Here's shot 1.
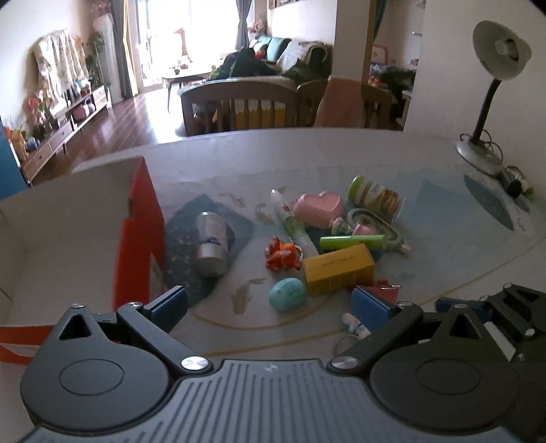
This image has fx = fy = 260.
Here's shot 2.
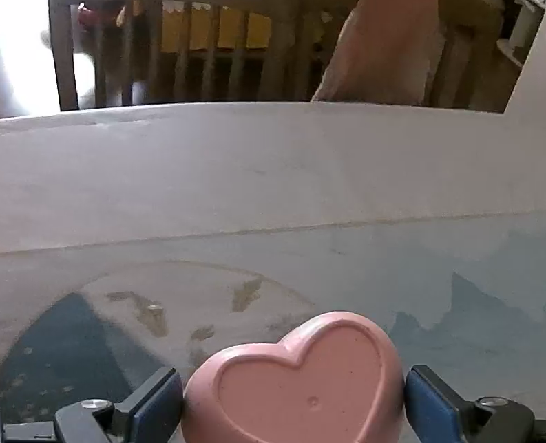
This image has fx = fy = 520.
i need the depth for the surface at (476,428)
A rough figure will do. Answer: 99mm
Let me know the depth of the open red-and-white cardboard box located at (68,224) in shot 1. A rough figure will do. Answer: 276mm
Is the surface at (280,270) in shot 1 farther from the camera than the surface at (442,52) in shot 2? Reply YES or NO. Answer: NO
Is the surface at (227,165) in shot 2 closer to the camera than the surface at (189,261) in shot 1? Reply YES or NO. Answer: NO
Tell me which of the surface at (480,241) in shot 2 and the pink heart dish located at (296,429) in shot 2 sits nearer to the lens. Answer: the pink heart dish located at (296,429) in shot 2
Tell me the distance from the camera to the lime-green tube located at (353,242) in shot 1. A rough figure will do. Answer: 267mm
